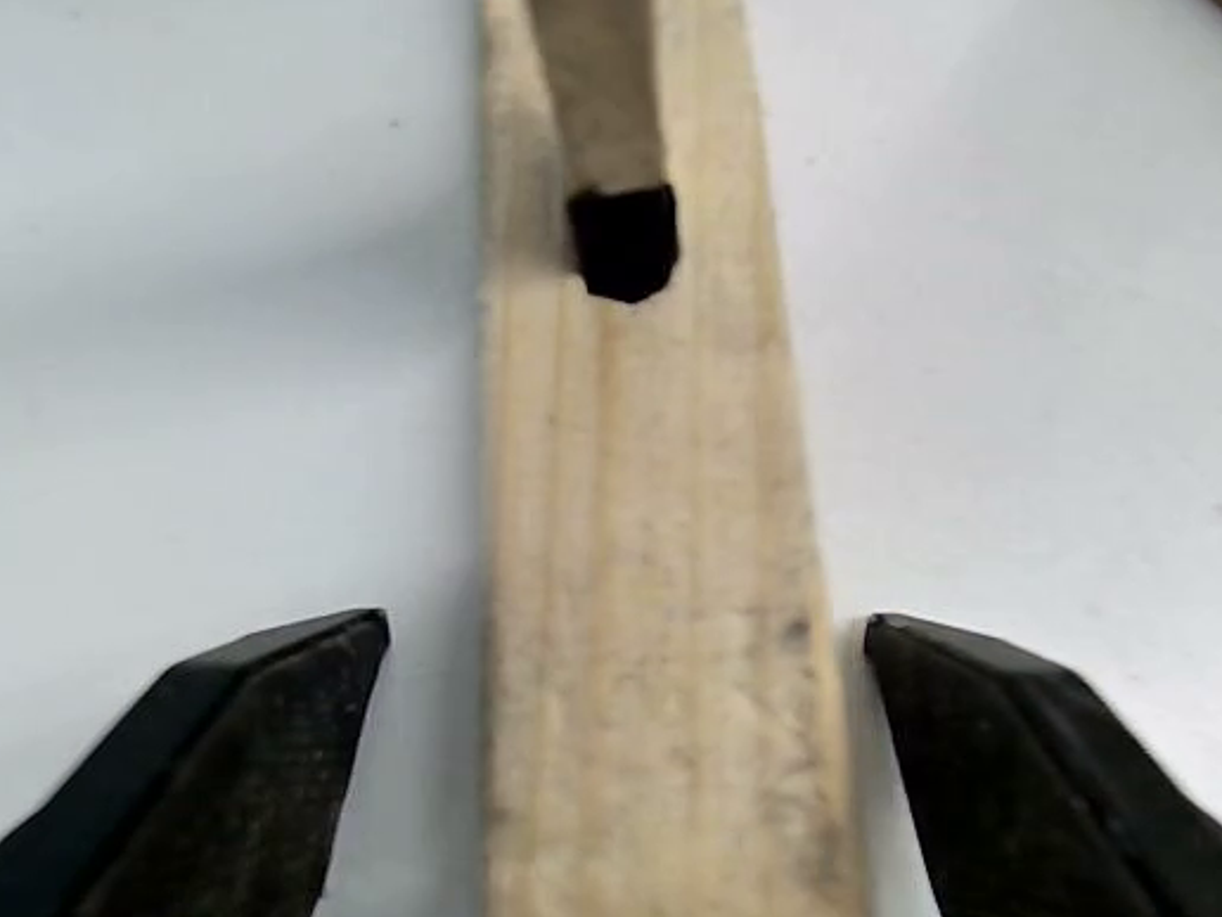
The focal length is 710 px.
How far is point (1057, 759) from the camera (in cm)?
6.1
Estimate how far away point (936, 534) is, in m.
0.10
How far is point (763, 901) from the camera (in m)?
0.07
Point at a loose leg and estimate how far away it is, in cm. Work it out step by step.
Position in the image: (647, 655)
Edge pixels: (489, 510), (811, 508)
Apparent size = sqrt((811 - 489)**2 + (510 - 508)**2) = 322 px
Real size ~ 3.9 cm
Depth = focal length * real size / apparent size = 710 * 3.9 / 322 = 8.6 cm
